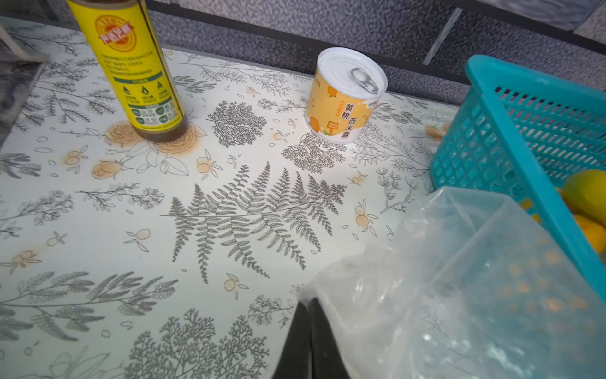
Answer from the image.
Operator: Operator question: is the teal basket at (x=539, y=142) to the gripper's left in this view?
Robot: Nope.
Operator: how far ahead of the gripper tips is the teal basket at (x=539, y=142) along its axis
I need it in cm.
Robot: For the fingertips to be even with the teal basket at (x=539, y=142), the arm must advance 17.9 cm.
